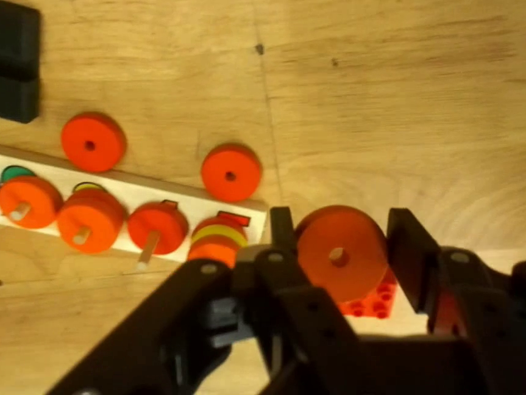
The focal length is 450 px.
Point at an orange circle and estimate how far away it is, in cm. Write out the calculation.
Location: (92, 134)
Opposite edges: (70, 119), (115, 164)
Size in the image = √((115 − 70)² + (164 − 119)²) = 64 px
Physical size ≈ 3.6 cm
Distance from the camera = focal length × physical size / size in the image = 450 × 3.6 / 64 = 25.3 cm
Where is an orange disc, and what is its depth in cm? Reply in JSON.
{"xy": [30, 200], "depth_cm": 27.5}
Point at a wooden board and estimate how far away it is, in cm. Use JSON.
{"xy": [135, 189], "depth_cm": 28.1}
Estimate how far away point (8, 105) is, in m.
0.257
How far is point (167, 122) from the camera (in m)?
0.272
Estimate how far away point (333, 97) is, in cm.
25.9
